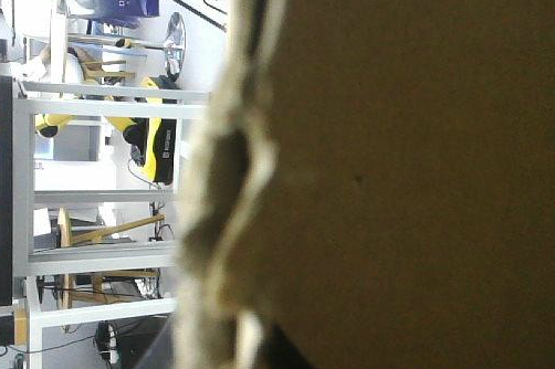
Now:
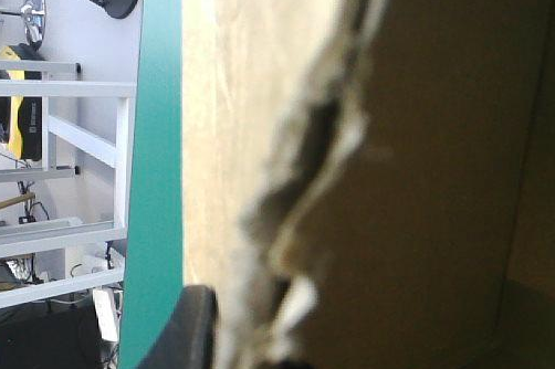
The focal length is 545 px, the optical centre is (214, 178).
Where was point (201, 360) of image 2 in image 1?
on the gripper
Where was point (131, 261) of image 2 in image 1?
hidden
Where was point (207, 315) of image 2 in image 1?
on the gripper
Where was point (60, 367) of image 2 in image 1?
out of view
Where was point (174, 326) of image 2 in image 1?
on the gripper
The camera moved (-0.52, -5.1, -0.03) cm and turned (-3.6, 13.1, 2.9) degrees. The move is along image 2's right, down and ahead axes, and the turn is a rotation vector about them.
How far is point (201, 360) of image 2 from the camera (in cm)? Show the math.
Match in image 1: it moves with the camera, so can't triangulate
Depth by eye ≈ 8.5 cm
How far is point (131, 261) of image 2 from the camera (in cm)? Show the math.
Match in image 1: hidden, so can't triangulate
Depth by eye ≈ 54.5 cm
